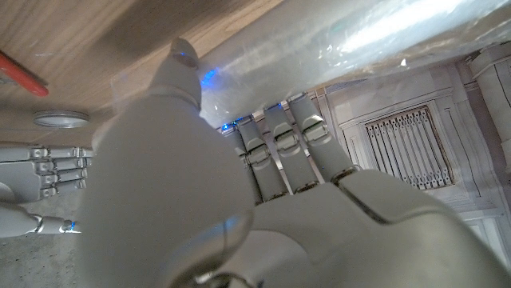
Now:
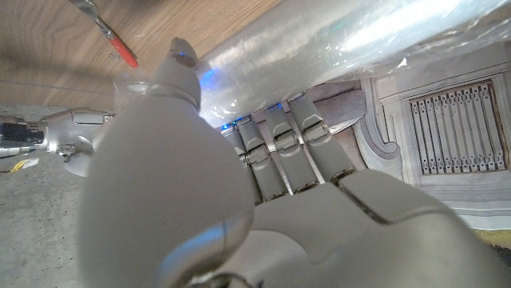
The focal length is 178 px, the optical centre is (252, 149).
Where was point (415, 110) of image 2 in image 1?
[371, 134]
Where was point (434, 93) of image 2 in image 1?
[384, 117]
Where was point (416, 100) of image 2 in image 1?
[370, 124]
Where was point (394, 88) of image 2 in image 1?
[350, 114]
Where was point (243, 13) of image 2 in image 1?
[194, 33]
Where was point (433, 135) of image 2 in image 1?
[389, 156]
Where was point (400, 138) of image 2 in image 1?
[362, 161]
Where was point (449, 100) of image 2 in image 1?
[398, 123]
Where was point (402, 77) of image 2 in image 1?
[355, 103]
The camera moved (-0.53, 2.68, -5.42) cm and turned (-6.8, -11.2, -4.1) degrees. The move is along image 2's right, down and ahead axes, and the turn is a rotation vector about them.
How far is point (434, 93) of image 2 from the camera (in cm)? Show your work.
Match in image 1: (384, 117)
Lens distortion: small
Without the rotation = (384, 117) rotated by (6.8, 11.2, 4.1) degrees = (457, 99)
Parallax in x = 457 − 434 = 23 px
Pixels from centre = 457 − 252 = 205 px
Depth = (focal length × move right − pixels from centre × move ahead) / parallax = (178 × (-0.53) − 205 × (-5.42)) / 23 = (-94.34 − (-1111.1)) / 23 = 1016.76 / 23 = 44.2 cm
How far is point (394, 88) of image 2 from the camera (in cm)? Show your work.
Match in image 1: (350, 114)
Lens distortion: small
Without the rotation = (350, 114) rotated by (6.8, 11.2, 4.1) degrees = (410, 94)
Parallax in x = 410 − 394 = 16 px
Pixels from centre = 410 − 252 = 158 px
Depth = (focal length × move right − pixels from centre × move ahead) / parallax = (178 × (-0.53) − 158 × (-5.42)) / 16 = (-94.34 − (-856.36)) / 16 = 762.02 / 16 = 47.6 cm
